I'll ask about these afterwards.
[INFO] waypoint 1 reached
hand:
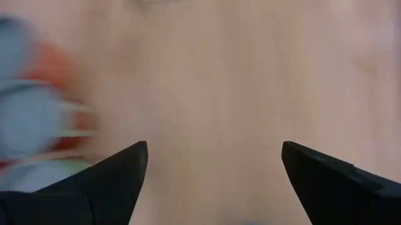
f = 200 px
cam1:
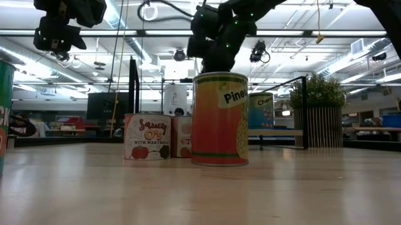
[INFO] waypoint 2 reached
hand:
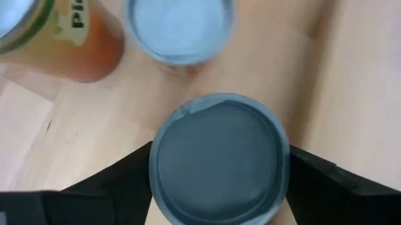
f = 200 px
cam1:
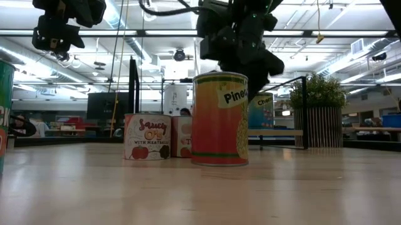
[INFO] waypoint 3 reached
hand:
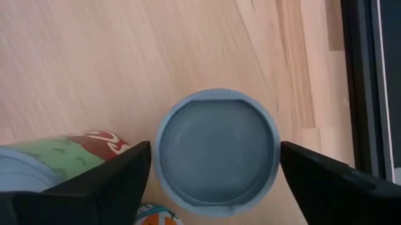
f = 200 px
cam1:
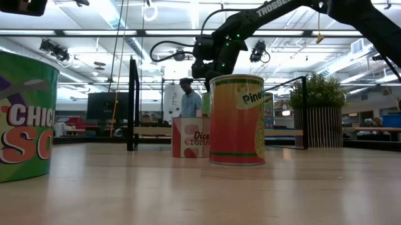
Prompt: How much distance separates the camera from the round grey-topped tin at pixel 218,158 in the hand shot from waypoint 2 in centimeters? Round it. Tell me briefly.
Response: It's 10cm away.

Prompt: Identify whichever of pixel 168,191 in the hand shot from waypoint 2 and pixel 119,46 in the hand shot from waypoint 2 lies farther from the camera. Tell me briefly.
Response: Pixel 119,46 in the hand shot from waypoint 2, by depth.

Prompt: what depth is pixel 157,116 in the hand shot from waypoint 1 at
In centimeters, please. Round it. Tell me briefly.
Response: 18cm.

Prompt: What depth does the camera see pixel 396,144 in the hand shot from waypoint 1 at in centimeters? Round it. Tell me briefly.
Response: It's 24cm away.

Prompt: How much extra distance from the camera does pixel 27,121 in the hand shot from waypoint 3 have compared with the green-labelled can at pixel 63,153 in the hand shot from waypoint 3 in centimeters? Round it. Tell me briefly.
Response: 7cm.

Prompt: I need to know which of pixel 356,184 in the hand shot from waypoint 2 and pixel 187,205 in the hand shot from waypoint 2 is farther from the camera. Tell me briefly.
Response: Pixel 187,205 in the hand shot from waypoint 2.

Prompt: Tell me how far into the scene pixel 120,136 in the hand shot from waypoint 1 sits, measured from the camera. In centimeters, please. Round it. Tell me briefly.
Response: 22cm or so.

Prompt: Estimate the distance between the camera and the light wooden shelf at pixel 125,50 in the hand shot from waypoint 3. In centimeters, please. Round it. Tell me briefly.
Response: Roughly 16cm from the viewpoint.

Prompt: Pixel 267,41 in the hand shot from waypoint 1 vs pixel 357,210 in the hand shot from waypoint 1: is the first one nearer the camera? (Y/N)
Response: N

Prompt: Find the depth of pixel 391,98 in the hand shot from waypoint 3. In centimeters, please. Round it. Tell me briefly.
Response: Roughly 20cm.

